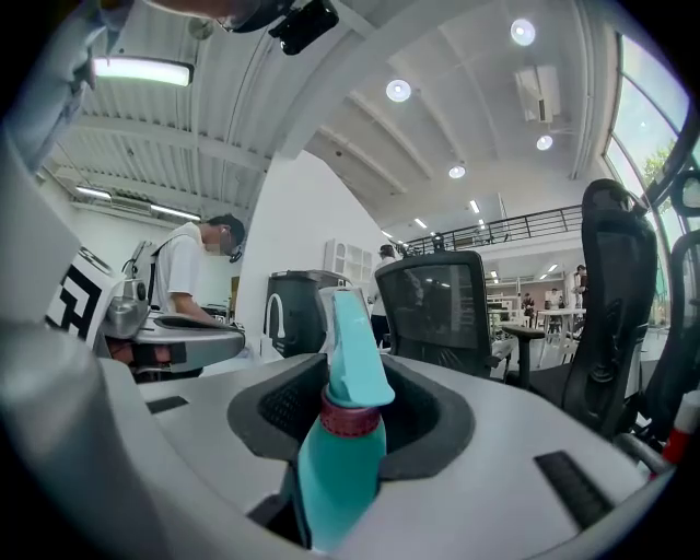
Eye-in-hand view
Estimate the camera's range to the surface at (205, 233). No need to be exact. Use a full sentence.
The image puts the surface at (205, 233) at a depth of 2 feet.
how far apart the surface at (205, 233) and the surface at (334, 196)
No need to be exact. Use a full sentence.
From the surface at (205, 233) to the surface at (334, 196) it is 9 feet.
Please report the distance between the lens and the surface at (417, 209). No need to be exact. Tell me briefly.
The depth of the surface at (417, 209) is 19 feet.
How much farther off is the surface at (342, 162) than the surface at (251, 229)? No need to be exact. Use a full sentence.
Behind the surface at (251, 229), at a greater camera distance, sits the surface at (342, 162), by 12 feet.
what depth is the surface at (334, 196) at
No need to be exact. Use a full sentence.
In this image, the depth of the surface at (334, 196) is roughly 10 feet.
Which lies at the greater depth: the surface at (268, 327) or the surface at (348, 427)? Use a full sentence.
In terms of distance to the camera, between the surface at (268, 327) and the surface at (348, 427) the larger belongs to the surface at (268, 327).
